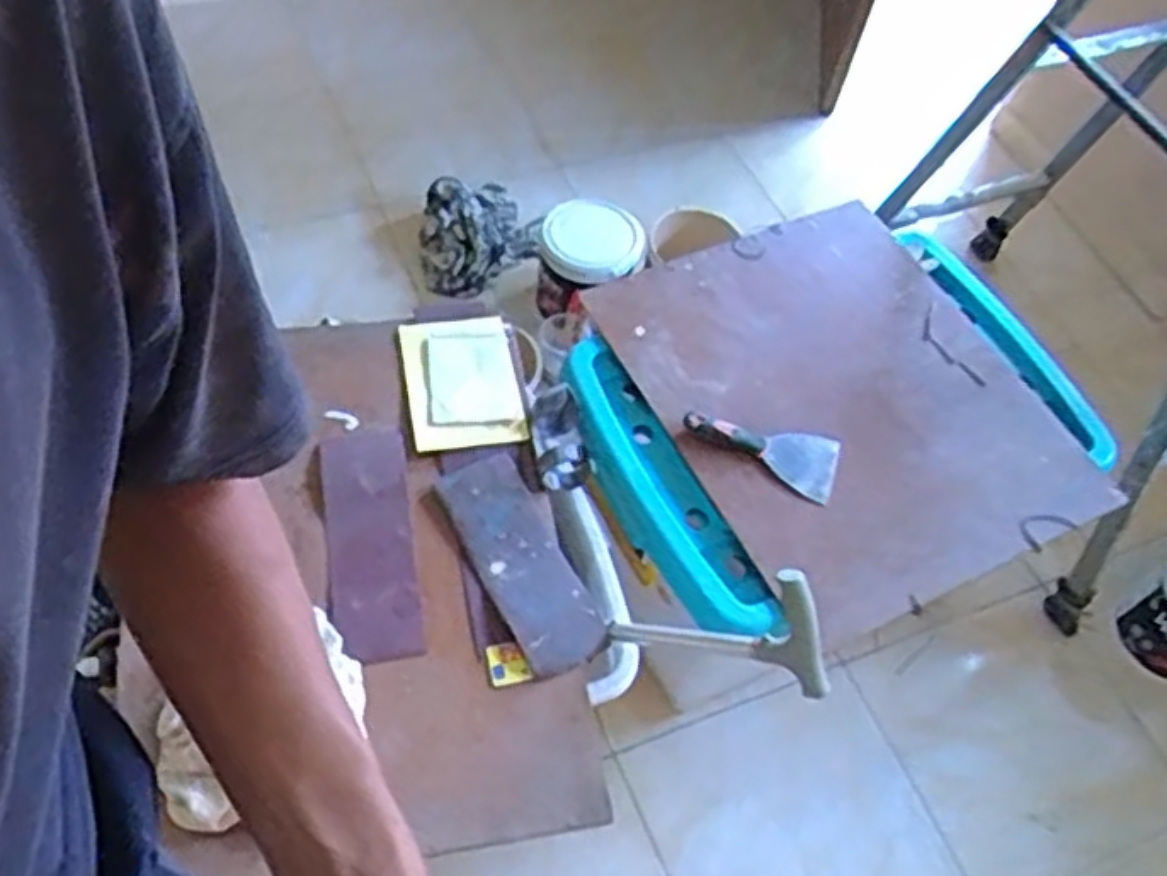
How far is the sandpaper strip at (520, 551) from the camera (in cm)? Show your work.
Edges: (471, 462), (574, 667)
True size ≈ 27.1 cm
Apparent size = √((574 - 471)² + (667 - 462)²) = 229 px
Focal length ≈ 1020 px
Depth = focal length × true size / apparent size = 1020 × 27.1 / 229 = 120.7 cm
